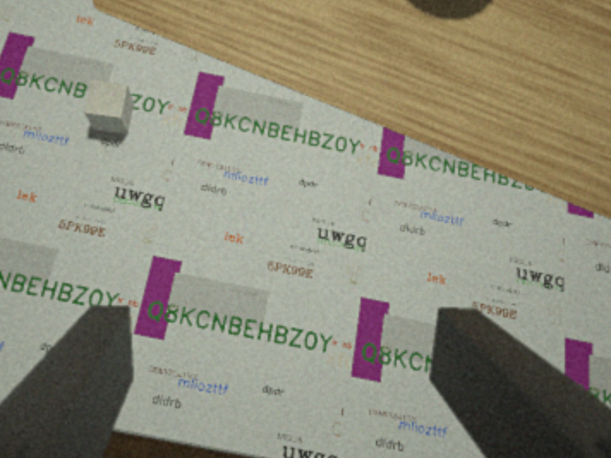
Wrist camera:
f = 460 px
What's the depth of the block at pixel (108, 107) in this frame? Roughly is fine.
About 32cm.

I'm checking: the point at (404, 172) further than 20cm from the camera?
Yep.

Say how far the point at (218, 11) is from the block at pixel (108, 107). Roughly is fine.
About 14cm.

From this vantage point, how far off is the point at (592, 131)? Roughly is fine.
About 42cm.

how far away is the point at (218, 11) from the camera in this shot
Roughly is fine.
About 39cm.

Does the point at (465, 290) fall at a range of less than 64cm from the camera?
Yep.

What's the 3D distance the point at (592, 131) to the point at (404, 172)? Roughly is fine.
About 17cm.

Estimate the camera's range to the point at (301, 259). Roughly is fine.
About 35cm.

